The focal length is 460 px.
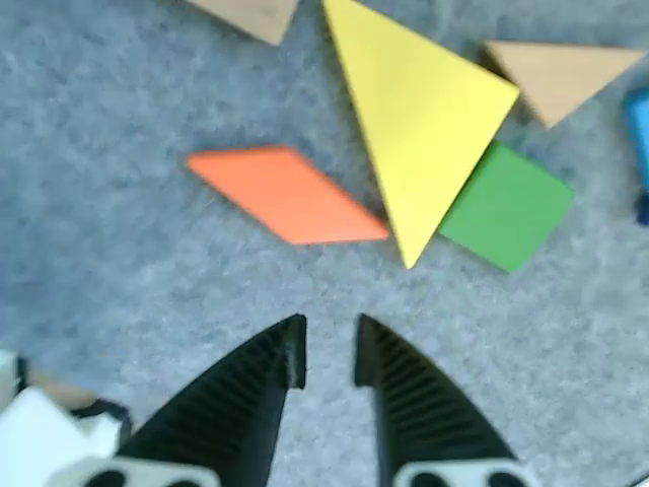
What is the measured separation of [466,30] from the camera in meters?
0.144

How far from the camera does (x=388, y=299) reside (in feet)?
0.599

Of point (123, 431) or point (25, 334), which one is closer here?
point (25, 334)

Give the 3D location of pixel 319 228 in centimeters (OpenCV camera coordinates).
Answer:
(-0.6, -0.5, 16.2)

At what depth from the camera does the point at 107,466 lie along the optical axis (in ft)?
0.234

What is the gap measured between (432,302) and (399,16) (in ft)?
0.341

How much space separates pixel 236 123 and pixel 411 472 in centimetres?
12.2

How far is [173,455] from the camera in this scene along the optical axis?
0.256 ft

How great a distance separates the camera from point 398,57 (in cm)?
13.9

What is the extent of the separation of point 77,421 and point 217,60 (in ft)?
0.568

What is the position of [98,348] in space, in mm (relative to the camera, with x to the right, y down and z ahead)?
(-98, 43, 190)

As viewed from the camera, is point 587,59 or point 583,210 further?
point 583,210

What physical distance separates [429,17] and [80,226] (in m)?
0.143

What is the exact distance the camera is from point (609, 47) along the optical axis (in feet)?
0.474

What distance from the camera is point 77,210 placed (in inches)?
6.70

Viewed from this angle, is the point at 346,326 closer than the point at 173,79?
No

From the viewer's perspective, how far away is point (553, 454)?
213 mm

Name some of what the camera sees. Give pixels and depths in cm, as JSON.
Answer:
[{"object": "yellow triangle", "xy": [421, 113], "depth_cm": 14.5}]
